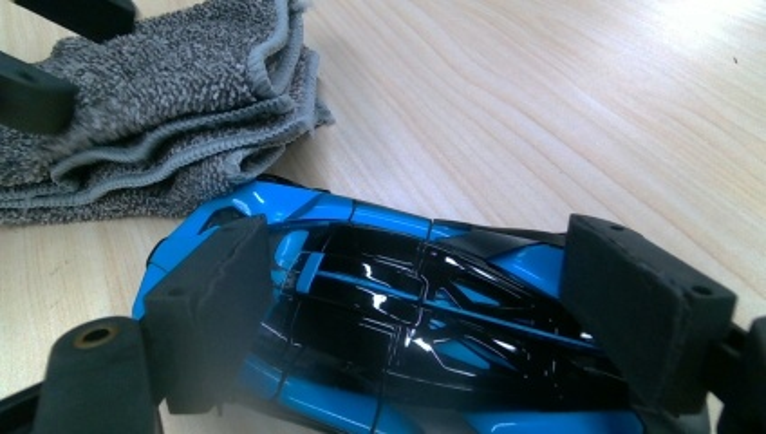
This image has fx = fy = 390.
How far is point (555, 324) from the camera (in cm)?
9.1
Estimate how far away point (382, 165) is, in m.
0.161
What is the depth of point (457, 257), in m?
0.105
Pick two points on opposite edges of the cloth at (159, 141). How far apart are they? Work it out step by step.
Physical size ~ 7.2 cm
Edges: (130, 34), (179, 216)
Size in pixels = sqrt((179 - 130)**2 + (216 - 34)**2) = 188 px
